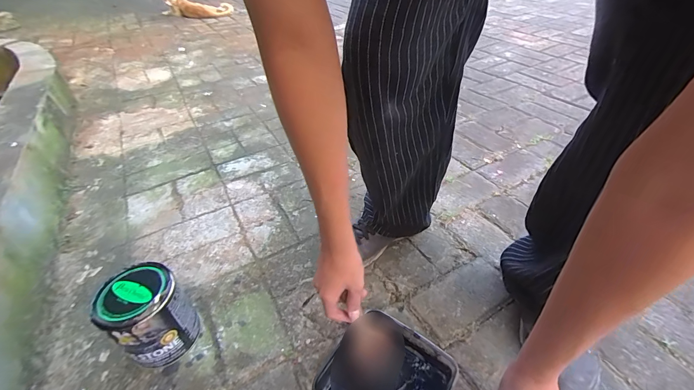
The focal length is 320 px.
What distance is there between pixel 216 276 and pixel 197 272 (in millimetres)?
44

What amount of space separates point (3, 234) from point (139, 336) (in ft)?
1.174

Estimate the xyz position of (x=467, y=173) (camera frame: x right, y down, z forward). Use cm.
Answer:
(34.1, -6.0, 90.1)

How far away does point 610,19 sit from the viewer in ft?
1.054

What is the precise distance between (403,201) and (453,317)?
0.741 ft

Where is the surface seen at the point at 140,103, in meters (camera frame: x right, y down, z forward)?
(-0.862, -0.381, 1.329)

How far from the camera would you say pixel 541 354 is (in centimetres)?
31.5

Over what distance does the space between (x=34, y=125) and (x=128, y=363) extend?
77.0 centimetres

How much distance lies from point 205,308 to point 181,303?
10.0 centimetres

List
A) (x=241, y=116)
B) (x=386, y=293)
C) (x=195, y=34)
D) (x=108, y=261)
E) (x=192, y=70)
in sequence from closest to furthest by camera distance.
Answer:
(x=386, y=293), (x=108, y=261), (x=241, y=116), (x=192, y=70), (x=195, y=34)

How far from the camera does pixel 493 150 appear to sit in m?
0.981

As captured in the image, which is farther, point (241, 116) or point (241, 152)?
point (241, 116)

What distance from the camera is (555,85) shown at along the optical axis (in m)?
1.353

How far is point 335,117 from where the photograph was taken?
32.8 cm

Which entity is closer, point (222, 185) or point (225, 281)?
point (225, 281)

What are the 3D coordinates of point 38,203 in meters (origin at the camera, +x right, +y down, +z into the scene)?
(-0.692, 0.019, 0.717)

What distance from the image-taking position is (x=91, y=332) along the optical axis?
1.808 feet

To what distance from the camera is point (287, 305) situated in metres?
0.588

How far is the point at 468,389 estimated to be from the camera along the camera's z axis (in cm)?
48.0

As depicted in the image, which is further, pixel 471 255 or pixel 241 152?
pixel 241 152

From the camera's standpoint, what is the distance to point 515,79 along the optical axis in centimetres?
140.9

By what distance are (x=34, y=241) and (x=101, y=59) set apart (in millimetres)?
1628

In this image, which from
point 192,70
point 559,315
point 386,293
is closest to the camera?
point 559,315
